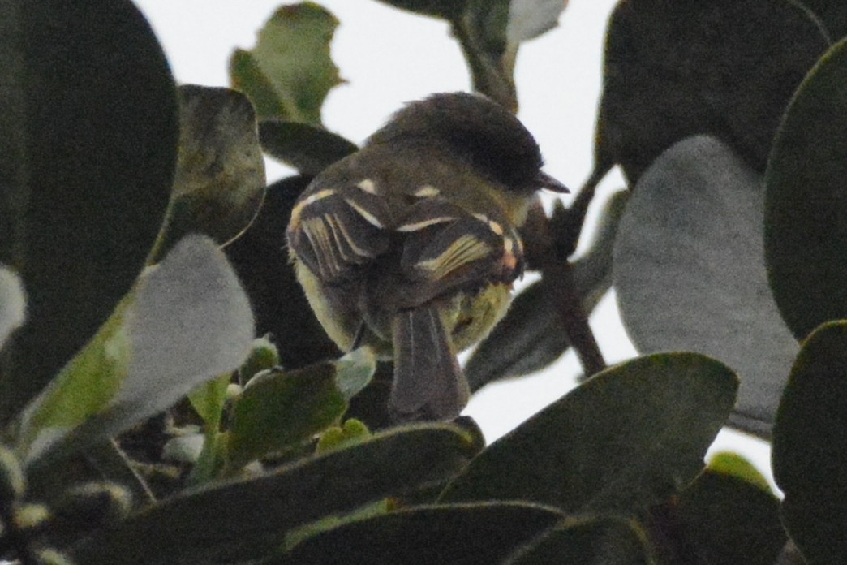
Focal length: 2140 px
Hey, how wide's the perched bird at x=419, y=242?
5.9 cm
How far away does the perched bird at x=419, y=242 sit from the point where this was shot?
52.7 cm
